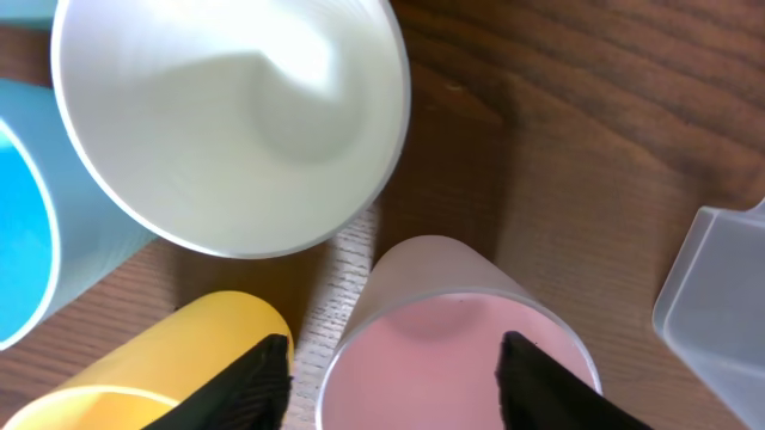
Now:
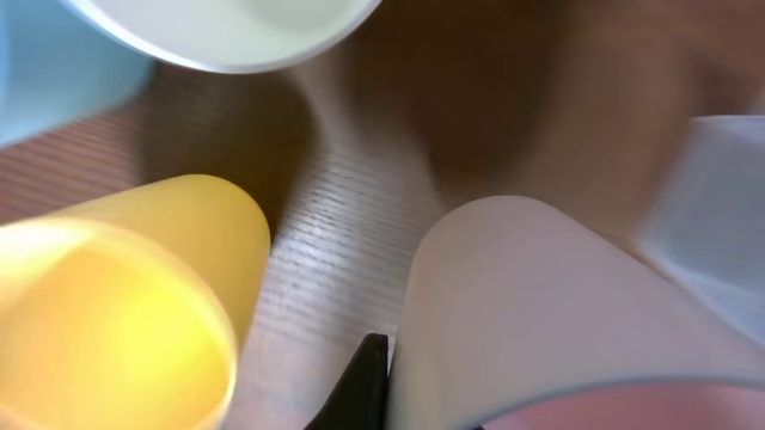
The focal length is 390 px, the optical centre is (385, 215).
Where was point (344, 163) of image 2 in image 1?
[359, 271]
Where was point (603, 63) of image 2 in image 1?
[589, 167]
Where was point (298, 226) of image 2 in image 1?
[319, 331]
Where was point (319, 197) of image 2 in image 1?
[338, 304]
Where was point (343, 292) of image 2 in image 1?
hidden
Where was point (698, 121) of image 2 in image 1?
[690, 210]
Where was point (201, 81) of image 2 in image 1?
hidden
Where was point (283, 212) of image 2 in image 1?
[304, 318]
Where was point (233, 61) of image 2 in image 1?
[255, 247]
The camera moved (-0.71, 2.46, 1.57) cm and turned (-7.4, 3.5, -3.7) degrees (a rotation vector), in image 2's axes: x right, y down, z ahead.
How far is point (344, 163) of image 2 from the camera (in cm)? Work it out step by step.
Same point in image 1: (359, 271)
Lens distortion: small
With the camera's turn undone = (359, 271) rotated by (7.4, -3.5, 3.7) degrees = (333, 218)
Parallax in y = 218 - 163 = 55 px
Pixels from centre = 218 - 215 = 3 px
Depth = (focal length * move down - pixels from centre * move ahead) / parallax = (390 * 2.46 - 3 * 1.57) / 55 = (959.4 - 4.71) / 55 = 954.69 / 55 = 17.4 cm
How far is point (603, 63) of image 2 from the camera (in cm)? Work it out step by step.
Same point in image 1: (589, 167)
Lens distortion: small
With the camera's turn undone = (589, 167) rotated by (7.4, -3.5, 3.7) degrees = (568, 130)
Parallax in y = 130 - 63 = 67 px
Pixels from centre = 130 - 215 = -85 px
Depth = (focal length * move down - pixels from centre * move ahead) / parallax = (390 * 2.46 - (-85) * 1.57) / 67 = (959.4 - (-133.45)) / 67 = 1092.85 / 67 = 16.3 cm
